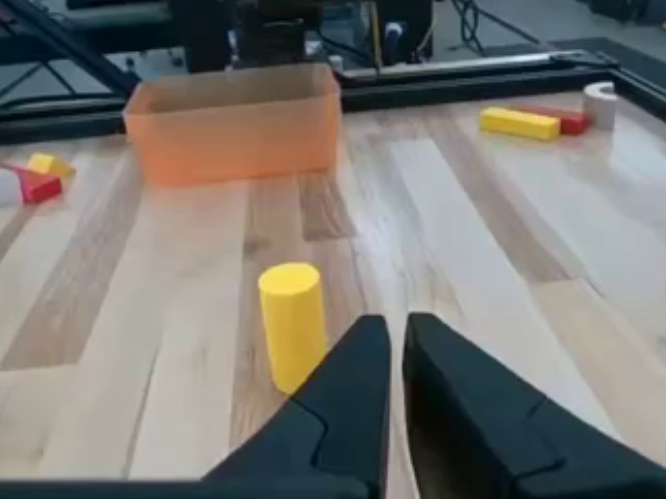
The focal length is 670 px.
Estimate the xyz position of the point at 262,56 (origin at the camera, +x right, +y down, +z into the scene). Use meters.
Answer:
(-0.072, -0.198, 0.681)

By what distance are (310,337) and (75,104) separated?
573 millimetres

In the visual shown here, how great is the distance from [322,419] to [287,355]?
0.259 meters

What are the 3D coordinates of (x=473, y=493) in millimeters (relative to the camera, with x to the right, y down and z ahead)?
(14, 24, 66)

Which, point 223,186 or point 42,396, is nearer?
point 42,396

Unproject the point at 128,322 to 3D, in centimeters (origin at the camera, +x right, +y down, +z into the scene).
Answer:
(-12.4, 4.4, 40.5)

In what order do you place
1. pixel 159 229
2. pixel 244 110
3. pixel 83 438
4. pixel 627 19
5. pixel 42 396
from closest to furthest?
pixel 83 438 < pixel 42 396 < pixel 159 229 < pixel 244 110 < pixel 627 19

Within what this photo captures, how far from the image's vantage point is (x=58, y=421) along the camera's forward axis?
1.089 feet

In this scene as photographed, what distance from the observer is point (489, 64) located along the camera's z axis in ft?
2.660

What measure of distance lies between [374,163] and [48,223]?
27.9cm

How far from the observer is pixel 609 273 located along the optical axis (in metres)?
0.416

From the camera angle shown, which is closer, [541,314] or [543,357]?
[543,357]

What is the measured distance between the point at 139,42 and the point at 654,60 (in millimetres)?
3843

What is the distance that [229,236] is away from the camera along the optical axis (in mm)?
495

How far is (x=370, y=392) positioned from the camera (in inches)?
2.98

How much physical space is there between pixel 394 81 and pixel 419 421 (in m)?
0.734

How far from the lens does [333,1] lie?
505mm

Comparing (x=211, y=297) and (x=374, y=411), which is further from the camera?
(x=211, y=297)

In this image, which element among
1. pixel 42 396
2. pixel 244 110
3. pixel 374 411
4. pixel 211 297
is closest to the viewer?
pixel 374 411

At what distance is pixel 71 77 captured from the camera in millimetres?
866

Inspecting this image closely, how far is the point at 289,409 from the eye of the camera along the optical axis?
0.072 metres

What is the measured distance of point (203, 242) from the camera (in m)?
0.488

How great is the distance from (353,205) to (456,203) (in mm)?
80
